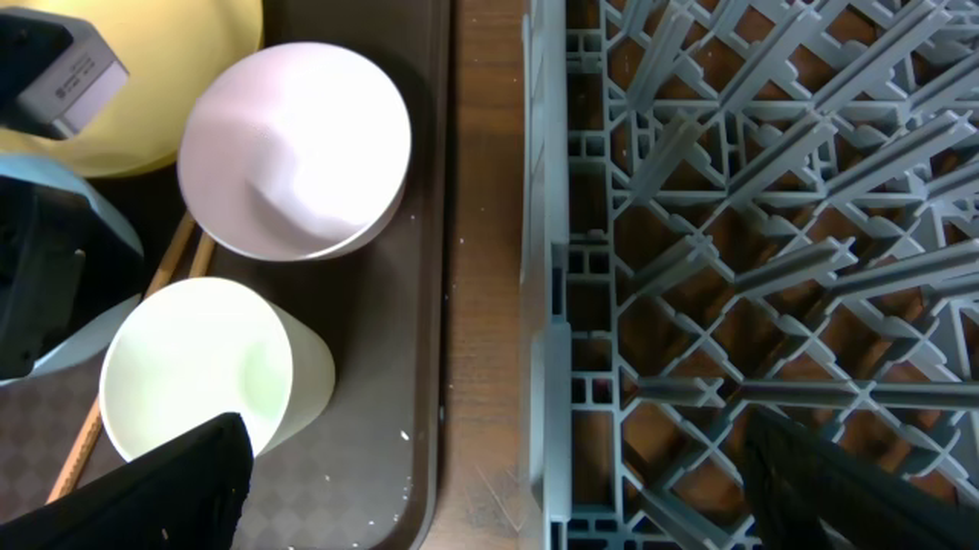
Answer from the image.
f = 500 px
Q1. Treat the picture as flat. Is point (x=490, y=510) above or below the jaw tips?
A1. Point (x=490, y=510) appears below the jaw tips in the picture.

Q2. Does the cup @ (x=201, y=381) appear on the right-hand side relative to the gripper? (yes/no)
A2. no

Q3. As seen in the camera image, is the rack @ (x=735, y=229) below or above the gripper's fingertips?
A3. In the camera image, the rack @ (x=735, y=229) is above the gripper's fingertips.

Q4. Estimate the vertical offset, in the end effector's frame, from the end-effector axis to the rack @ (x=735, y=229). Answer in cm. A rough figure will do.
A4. Go 2 centimetres down.

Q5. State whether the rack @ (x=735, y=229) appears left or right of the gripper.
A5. Right.

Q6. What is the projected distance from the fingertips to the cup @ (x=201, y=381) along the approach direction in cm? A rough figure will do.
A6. Roughly 11 centimetres ahead of the tips.

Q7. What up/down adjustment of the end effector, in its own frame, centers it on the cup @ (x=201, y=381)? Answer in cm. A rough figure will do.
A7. It's 7 centimetres down in the gripper's frame.

